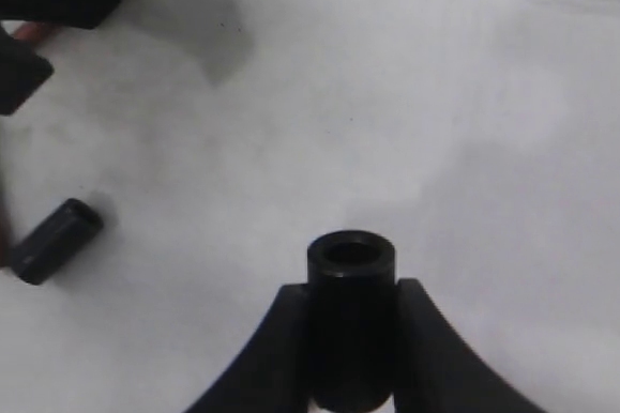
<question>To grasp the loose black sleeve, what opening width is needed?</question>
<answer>0.018 m.</answer>
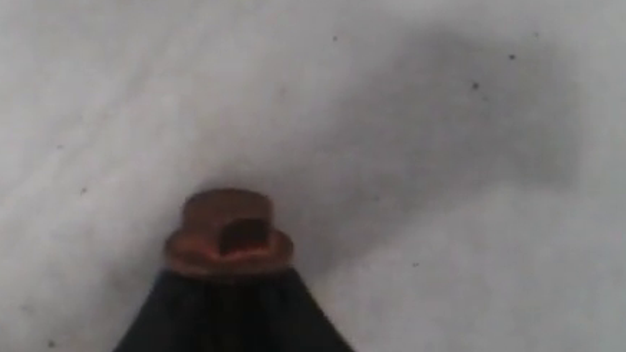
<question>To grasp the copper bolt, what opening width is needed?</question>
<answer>0.018 m.</answer>
